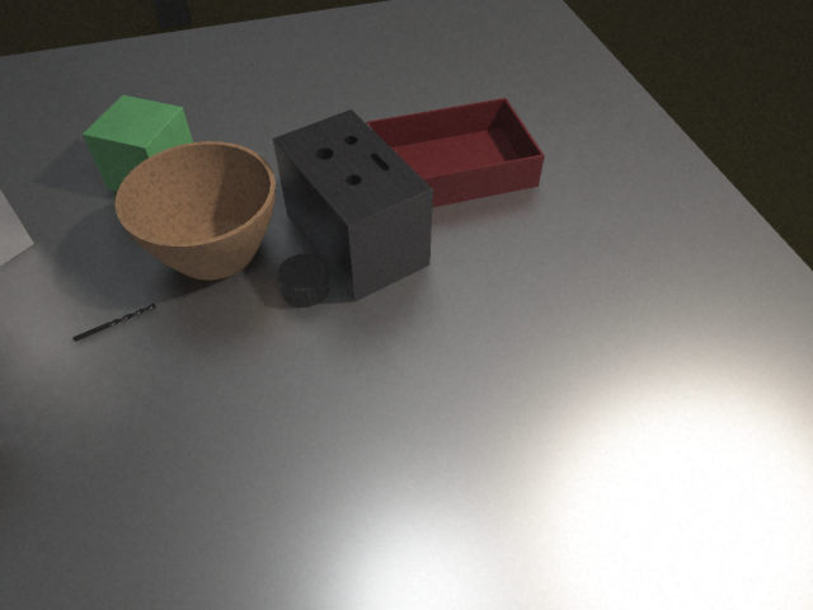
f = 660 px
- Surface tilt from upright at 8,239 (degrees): 0
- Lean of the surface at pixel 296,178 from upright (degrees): 1
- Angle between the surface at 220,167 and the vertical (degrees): 18
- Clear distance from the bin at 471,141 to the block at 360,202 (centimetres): 0.6
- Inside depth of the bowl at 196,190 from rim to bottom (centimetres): 5.6
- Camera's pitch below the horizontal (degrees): 51
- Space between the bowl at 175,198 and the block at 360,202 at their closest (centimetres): 0.8
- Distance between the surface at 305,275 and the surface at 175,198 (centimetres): 12.5
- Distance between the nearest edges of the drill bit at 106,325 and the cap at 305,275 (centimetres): 8.7
